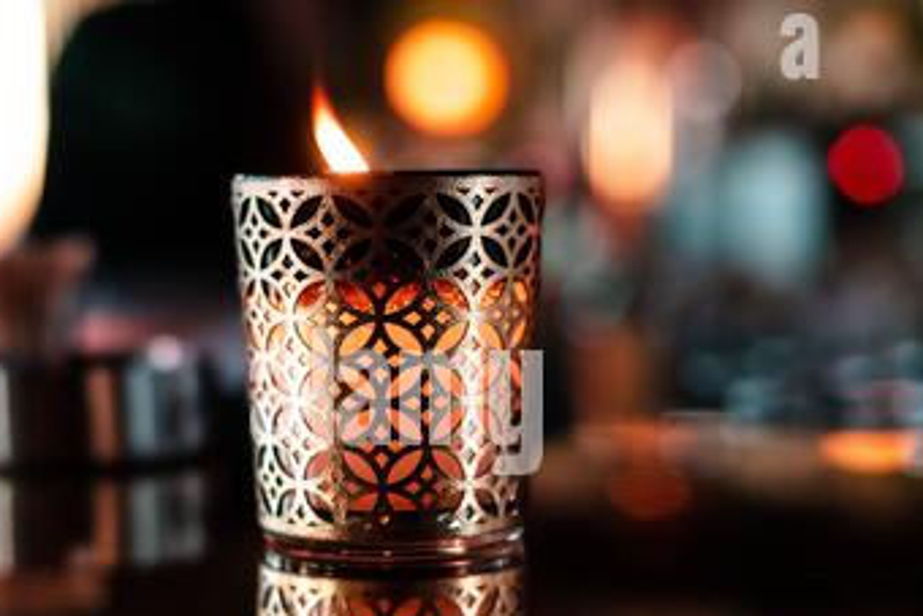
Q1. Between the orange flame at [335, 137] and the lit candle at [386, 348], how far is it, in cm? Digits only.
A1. 6.4

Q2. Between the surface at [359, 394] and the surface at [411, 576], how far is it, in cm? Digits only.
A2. 3.9

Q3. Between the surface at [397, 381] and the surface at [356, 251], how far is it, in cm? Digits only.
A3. 2.8

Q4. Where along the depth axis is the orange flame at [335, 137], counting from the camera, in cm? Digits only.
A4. 56.2

